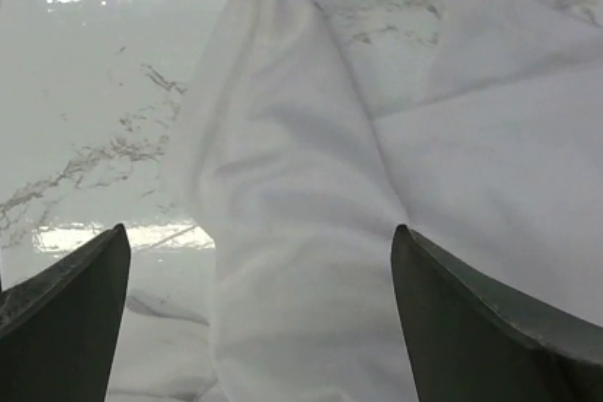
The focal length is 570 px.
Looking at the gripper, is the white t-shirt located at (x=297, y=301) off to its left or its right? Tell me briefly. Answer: Right, that's it.
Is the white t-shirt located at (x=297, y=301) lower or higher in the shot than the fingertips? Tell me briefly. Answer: In the shot, the white t-shirt located at (x=297, y=301) appears lower than the fingertips.
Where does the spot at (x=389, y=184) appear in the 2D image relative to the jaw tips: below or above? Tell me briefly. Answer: The spot at (x=389, y=184) appears above the jaw tips in the 2D image.
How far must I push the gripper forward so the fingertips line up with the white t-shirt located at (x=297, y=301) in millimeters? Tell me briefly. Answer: 54 millimetres or so.
